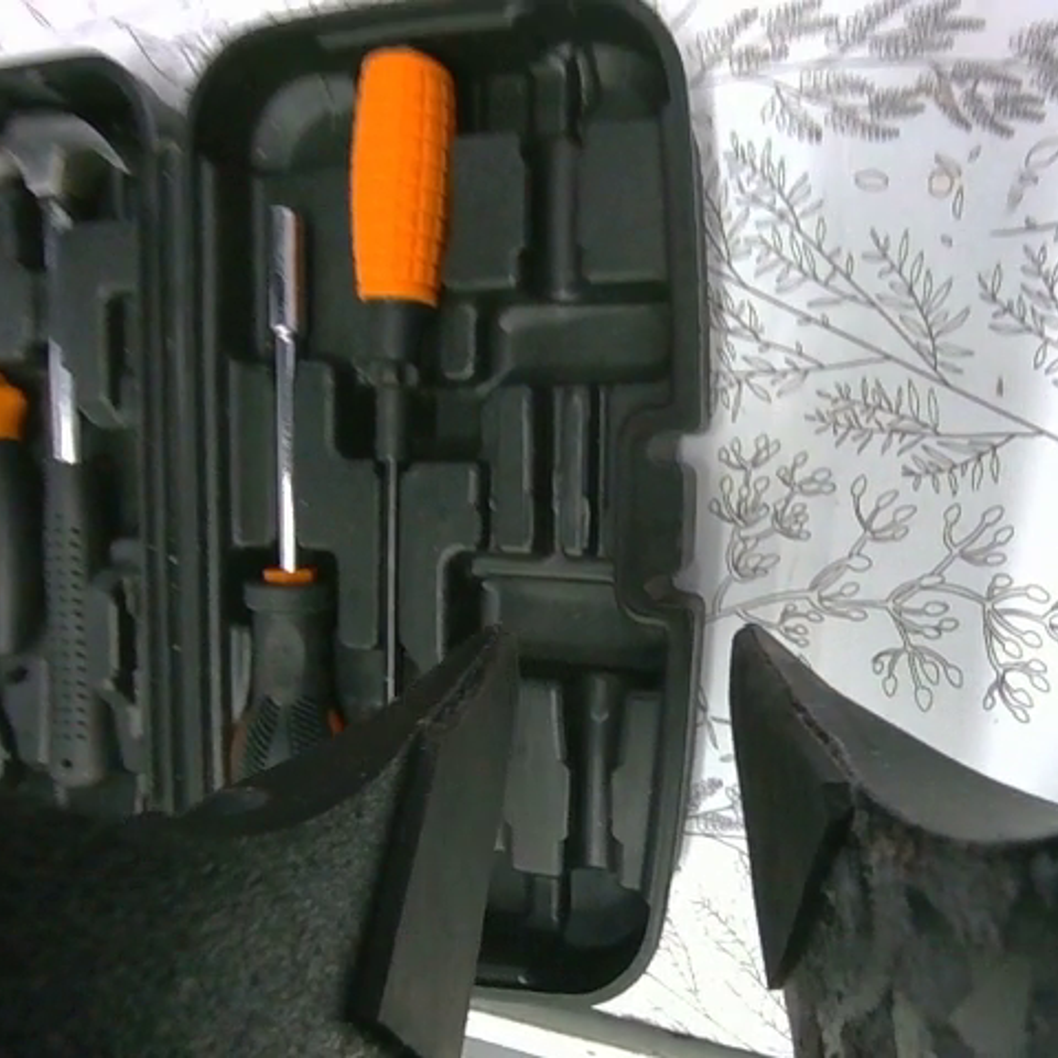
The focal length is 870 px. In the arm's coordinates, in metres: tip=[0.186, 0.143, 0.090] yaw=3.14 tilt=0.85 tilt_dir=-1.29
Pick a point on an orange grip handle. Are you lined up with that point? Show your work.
Orange grip handle: pixel (404, 126)
Going straight down, the gripper lands at: (700, 600)
Error right in the picture ≈ -0.075 m
Error up in the picture ≈ 0.119 m
Picture right, in the arm's axes = (cos(yaw), sin(yaw)) = (cos(3.14), sin(3.14)) = (-1.000, 0.002)
Picture up, in the arm's axes = (-sin(yaw), cos(yaw)) = (-0.002, -1.000)
Move = error right × picture right + error up × picture up = -0.075 × (-1.000, 0.002) + 0.119 × (-0.002, -1.000) = (0.075, -0.119) m
Goal = tip + move = (0.186, 0.143) + (0.075, -0.119) = (0.261, 0.024) m
Length of the move = √(0.075² + (-0.119)²) = 0.141 m
Lined up (within 0.02 m)? 0.141 ≥ 0.02, so no
